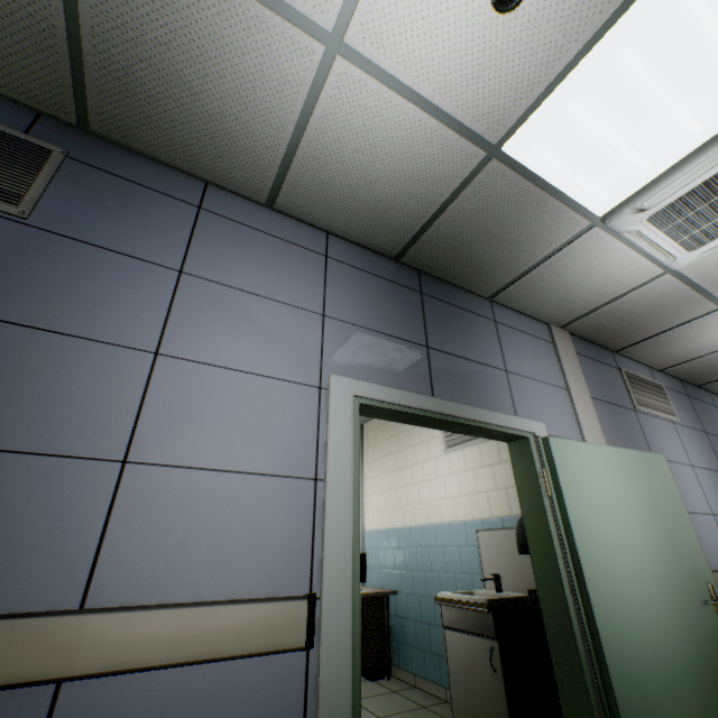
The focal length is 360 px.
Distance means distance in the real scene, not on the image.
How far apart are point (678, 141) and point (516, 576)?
11.1 feet

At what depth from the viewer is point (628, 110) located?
1.84m

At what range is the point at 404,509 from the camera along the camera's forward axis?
4.82 m

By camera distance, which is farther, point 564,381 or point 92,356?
point 564,381

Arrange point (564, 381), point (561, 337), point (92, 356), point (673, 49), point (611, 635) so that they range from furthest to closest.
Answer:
point (561, 337), point (564, 381), point (611, 635), point (673, 49), point (92, 356)

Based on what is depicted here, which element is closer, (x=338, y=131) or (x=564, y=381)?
(x=338, y=131)

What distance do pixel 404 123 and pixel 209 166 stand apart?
3.73 ft

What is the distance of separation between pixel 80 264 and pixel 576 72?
2475mm

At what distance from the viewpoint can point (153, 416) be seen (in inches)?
60.1

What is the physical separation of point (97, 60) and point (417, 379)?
2.31m

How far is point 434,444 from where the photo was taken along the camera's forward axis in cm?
458

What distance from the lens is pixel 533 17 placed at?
4.98 ft

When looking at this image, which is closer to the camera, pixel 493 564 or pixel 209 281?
pixel 209 281

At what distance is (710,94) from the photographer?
178cm

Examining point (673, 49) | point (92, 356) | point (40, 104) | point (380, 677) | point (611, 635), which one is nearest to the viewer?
point (92, 356)

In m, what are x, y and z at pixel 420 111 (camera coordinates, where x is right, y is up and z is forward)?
(0.31, 1.27, 1.84)

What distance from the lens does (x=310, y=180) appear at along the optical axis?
2.18m

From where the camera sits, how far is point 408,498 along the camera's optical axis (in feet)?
15.7

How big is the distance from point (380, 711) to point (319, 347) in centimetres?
357

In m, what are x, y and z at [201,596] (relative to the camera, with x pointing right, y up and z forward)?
(-0.60, -0.90, 1.36)

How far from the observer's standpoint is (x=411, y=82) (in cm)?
173

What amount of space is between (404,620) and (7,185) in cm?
525

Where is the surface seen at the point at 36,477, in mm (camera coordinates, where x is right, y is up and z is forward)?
(-1138, -418, 1267)
